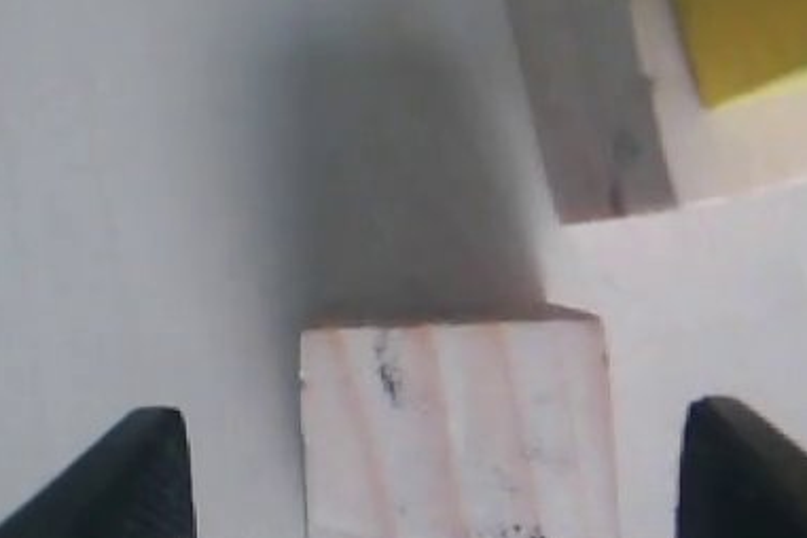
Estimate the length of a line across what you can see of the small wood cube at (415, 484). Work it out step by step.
True span ≈ 4.5 cm
Opposite edges: (307, 489), (614, 475)
Apparent span = √((614 − 307)² + (489 − 475)²) = 307 px
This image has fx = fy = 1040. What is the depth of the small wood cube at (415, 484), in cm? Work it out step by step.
Distance from the camera = focal length × true span ÷ apparent span = 1040 × 4.5 ÷ 307 = 15.2 cm
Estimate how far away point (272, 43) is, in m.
0.218
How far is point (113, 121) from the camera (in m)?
0.215
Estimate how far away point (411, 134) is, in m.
0.218
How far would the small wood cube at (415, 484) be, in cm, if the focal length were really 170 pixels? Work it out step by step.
Distance from the camera = focal length × true span ÷ apparent span = 170 × 4.5 ÷ 307 = 2.5 cm
